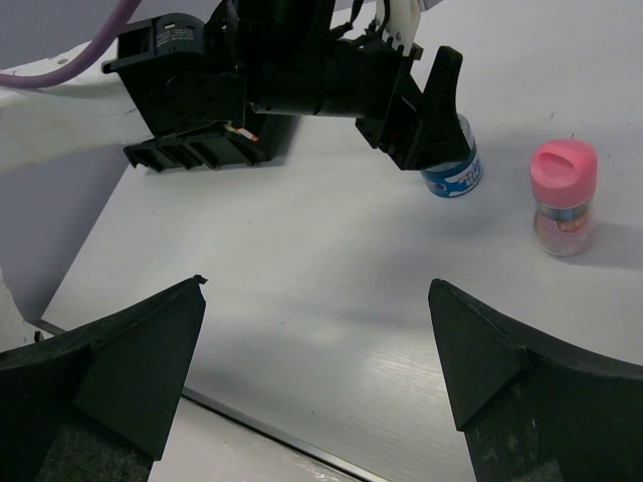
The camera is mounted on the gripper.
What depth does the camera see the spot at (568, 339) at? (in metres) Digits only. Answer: 0.329
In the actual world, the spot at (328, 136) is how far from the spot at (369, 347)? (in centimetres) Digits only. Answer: 32.5
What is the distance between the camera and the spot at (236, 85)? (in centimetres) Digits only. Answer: 25.9
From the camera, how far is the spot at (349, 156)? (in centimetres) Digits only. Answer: 55.0
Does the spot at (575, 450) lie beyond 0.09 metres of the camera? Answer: no
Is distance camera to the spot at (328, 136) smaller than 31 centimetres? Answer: no
